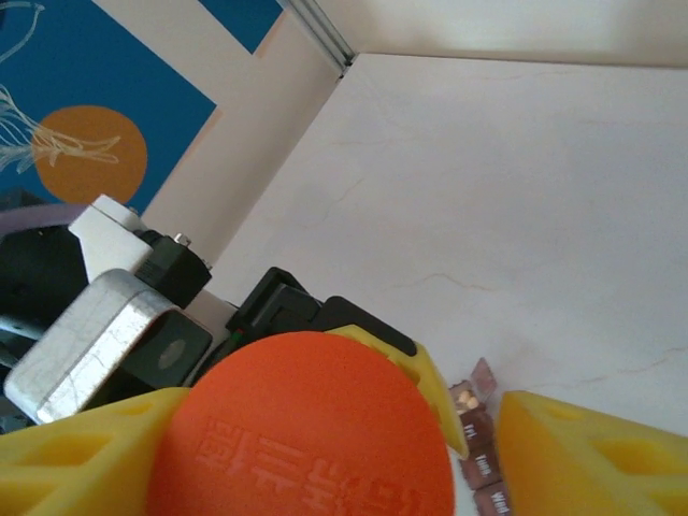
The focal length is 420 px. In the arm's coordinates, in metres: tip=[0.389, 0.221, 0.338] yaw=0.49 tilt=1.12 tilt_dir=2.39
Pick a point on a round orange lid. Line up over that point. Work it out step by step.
Round orange lid: pixel (304, 425)
Where the gripper would land: (347, 408)
Gap right in the image ≈ 0.007 m (measured parallel to the ground, though from here the point appears left of the landing spot)
Gap up in the image ≈ -0.007 m
Image right, in the arm's axes = (cos(yaw), sin(yaw)) = (cos(0.49), sin(0.49)) = (0.882, 0.471)
Image up, in the arm's axes = (-sin(yaw), cos(yaw)) = (-0.471, 0.882)
Move = gap right × image right + gap up × image up = 0.007 × (0.882, 0.471) + (-0.007) × (-0.471, 0.882) = (0.009, -0.003) m
New position = tip + move = (0.389, 0.221) + (0.009, -0.003) = (0.398, 0.218) m
Distance to move = √(0.009² + (-0.003)²) = 0.009 m
Already lined up (within 0.02 m)? 0.009 < 0.02, so yes
